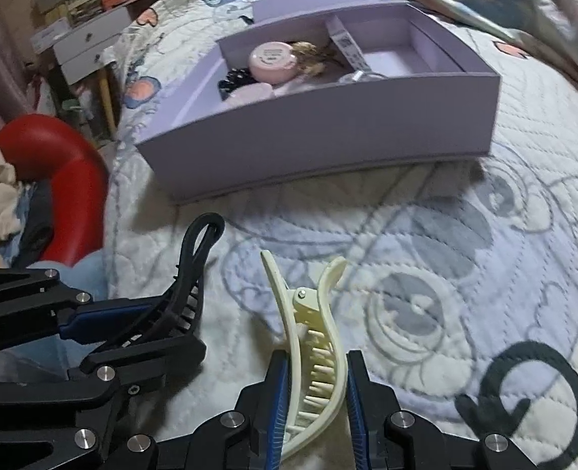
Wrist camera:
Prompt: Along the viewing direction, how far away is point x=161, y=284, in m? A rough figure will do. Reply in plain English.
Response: The z-distance from the camera to point x=161, y=284 is 0.17 m.

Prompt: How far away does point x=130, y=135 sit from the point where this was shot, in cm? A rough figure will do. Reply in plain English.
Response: In this image, the depth of point x=130, y=135 is roughly 30 cm.

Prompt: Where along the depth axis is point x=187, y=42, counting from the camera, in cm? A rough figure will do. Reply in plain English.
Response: The estimated depth of point x=187, y=42 from the camera is 48 cm.

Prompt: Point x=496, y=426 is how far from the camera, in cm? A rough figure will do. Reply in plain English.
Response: From the lens, point x=496, y=426 is about 9 cm away.

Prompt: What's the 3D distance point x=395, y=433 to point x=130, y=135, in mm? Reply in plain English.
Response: As the crow flies, point x=395, y=433 to point x=130, y=135 is 344 mm.

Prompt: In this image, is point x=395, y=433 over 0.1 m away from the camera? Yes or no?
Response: No

